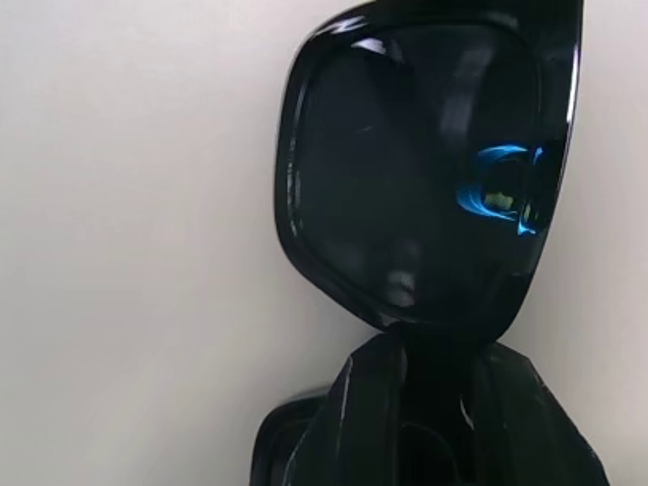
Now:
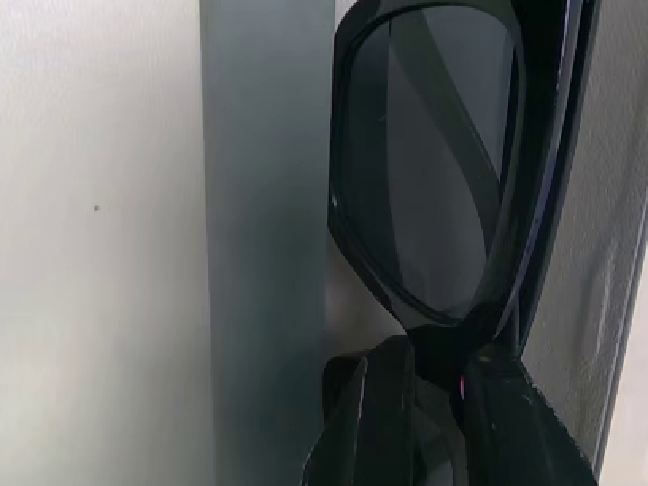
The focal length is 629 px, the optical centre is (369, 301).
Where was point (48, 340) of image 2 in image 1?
[642, 358]
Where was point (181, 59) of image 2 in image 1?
out of view
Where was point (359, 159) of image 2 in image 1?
moved
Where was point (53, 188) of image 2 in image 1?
out of view
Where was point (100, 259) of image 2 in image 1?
out of view
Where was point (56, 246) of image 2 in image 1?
out of view
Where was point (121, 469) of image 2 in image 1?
out of view
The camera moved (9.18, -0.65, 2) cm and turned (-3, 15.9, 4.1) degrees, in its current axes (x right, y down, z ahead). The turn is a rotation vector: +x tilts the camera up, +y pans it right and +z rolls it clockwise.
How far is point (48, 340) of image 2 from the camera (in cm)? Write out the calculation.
Match in image 1: (642, 358)
Lens distortion: small
Corrected for the turn = (642, 358) rotated by (3, -15.9, -4.1) degrees = (454, 310)
Shift in x = 454 − 48 = 406 px
Pixels from centre = 454 − 369 = 85 px
Depth = (focal length × move right − pixels from centre × move ahead) ÷ shift = (629 × 9.18 − 85 × 2) ÷ 406 = (5774.22 − 170) ÷ 406 = 5604.22 ÷ 406 = 13.8 cm
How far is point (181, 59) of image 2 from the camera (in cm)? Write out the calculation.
Match in image 1: out of view, so can't triangulate
Estimated depth ≈ 12.9 cm
